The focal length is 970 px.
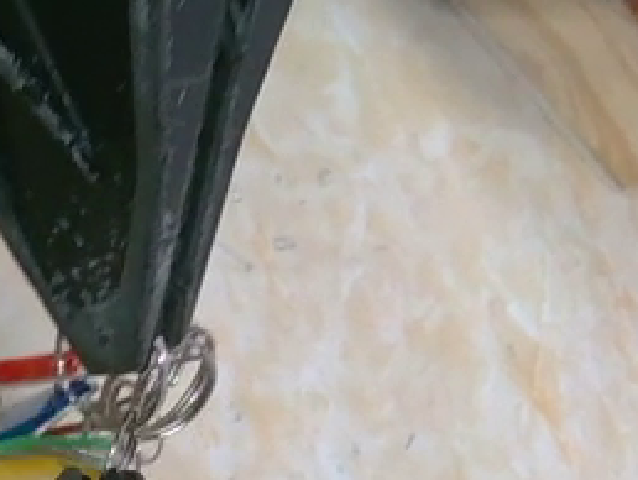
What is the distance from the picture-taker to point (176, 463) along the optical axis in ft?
0.966

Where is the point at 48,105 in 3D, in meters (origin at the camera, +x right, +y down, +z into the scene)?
(-0.034, -0.017, 0.120)

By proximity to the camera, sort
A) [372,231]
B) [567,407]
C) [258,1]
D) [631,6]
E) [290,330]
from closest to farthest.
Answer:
1. [258,1]
2. [290,330]
3. [372,231]
4. [567,407]
5. [631,6]

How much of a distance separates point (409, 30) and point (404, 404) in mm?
164

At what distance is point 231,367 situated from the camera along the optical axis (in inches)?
12.64

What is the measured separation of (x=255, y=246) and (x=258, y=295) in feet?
0.058

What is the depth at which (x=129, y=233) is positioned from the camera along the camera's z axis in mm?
125

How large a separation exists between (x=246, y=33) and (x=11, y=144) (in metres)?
0.035

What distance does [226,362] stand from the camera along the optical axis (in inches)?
12.59

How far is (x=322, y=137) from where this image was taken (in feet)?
1.260

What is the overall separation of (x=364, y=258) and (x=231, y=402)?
9.2 cm

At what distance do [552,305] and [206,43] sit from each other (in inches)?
14.91

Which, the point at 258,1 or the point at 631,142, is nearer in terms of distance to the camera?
the point at 258,1

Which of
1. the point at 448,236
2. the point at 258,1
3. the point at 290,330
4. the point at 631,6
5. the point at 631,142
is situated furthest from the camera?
the point at 631,6

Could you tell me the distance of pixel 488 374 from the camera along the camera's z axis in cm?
42.0

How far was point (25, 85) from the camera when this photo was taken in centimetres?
11.9

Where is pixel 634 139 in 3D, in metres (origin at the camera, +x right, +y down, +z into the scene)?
(0.146, -0.045, 0.503)

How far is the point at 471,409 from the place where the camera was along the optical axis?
406 millimetres

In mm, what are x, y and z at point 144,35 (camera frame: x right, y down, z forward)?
(-18, -21, 103)

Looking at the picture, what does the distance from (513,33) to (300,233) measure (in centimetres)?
17.0

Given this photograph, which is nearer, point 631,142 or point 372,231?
point 372,231

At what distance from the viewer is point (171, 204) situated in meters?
0.124

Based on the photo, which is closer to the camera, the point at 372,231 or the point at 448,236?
the point at 372,231
